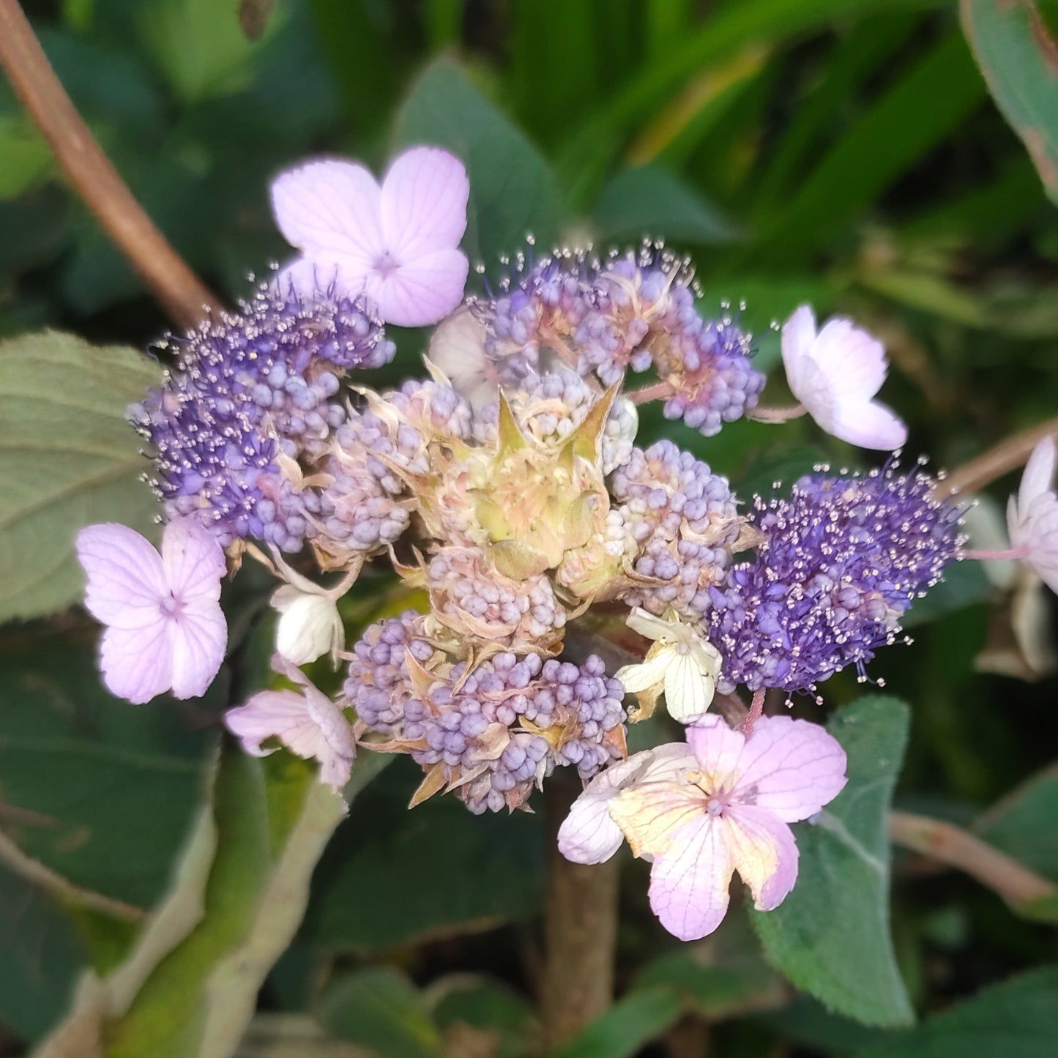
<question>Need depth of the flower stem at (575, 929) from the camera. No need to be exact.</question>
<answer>321 millimeters</answer>
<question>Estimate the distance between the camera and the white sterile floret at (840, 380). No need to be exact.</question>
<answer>244 millimeters</answer>
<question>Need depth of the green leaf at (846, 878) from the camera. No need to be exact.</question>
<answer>257 millimeters</answer>
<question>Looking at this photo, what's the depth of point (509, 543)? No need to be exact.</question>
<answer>214 millimeters</answer>
